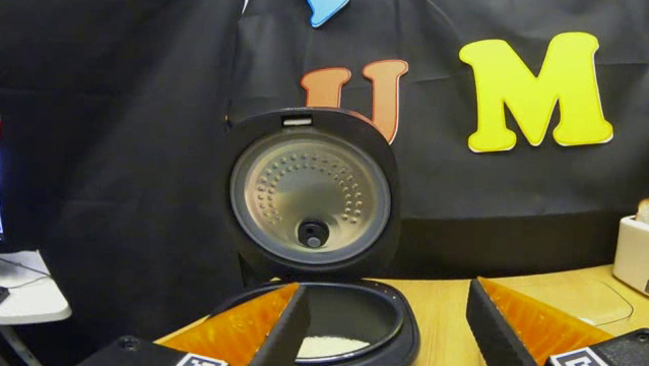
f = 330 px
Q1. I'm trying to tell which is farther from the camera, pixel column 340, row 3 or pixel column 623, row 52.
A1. pixel column 340, row 3

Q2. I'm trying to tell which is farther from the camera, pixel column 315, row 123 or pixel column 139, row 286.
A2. pixel column 139, row 286

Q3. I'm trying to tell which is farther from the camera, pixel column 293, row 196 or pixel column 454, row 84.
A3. pixel column 454, row 84

